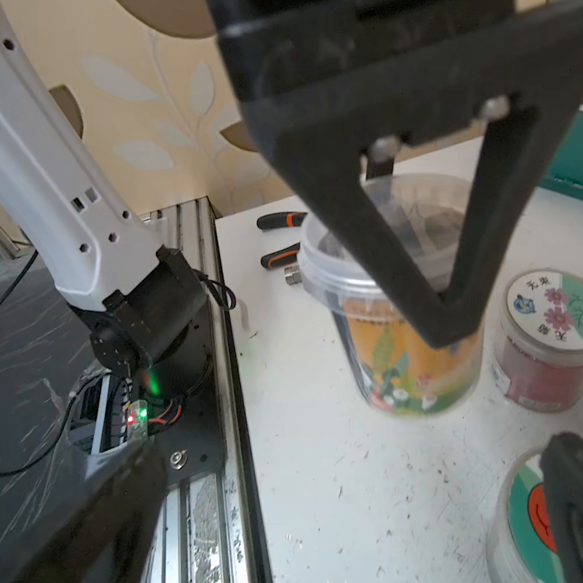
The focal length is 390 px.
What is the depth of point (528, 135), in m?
0.078
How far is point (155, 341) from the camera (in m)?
0.311
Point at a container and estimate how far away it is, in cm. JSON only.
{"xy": [555, 314], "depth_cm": 31.1}
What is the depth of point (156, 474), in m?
0.101
